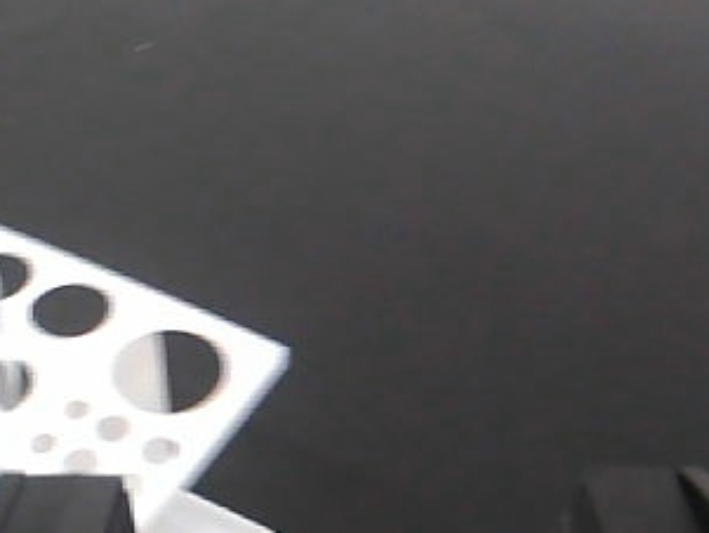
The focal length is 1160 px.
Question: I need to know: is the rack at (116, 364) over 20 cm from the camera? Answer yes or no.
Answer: Yes.

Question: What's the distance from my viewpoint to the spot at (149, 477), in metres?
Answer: I'd estimate 0.289 m.

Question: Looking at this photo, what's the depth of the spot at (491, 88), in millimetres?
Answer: Around 624 mm.

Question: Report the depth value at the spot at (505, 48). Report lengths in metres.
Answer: Depth: 0.658 m.

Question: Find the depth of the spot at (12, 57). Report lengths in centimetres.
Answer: Its depth is about 63.4 cm.

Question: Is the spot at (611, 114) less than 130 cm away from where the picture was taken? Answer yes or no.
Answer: Yes.

